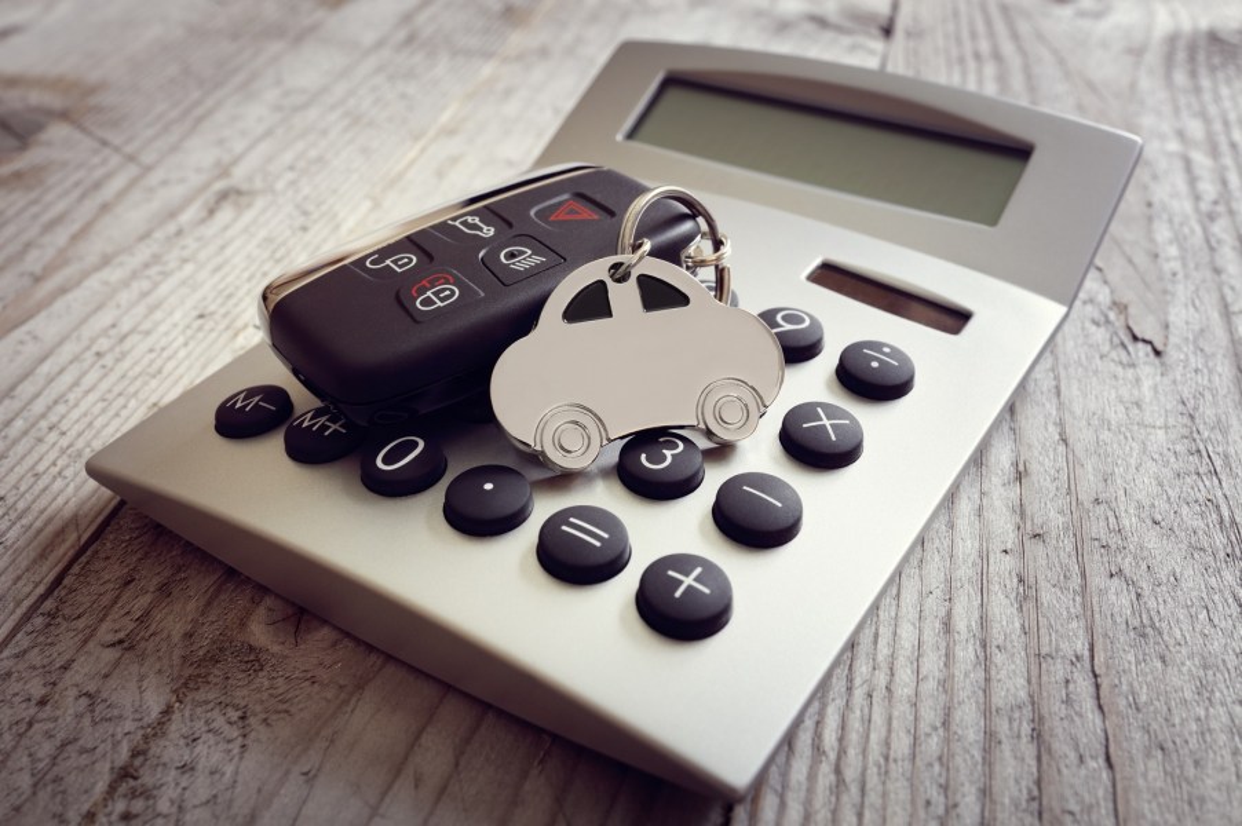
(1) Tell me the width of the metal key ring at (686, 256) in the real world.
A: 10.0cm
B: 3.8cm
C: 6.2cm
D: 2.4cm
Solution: D: 2.4cm
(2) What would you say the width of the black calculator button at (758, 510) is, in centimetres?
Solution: 1.5cm
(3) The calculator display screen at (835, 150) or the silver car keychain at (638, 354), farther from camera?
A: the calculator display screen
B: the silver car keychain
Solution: A: the calculator display screen
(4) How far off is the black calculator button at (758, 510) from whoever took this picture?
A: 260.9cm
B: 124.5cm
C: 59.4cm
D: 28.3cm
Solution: D: 28.3cm
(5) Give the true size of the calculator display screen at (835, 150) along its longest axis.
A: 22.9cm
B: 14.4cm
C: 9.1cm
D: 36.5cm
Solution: C: 9.1cm
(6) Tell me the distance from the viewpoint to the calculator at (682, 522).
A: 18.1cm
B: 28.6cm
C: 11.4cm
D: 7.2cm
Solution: B: 28.6cm
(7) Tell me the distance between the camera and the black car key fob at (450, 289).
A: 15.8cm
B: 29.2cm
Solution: B: 29.2cm
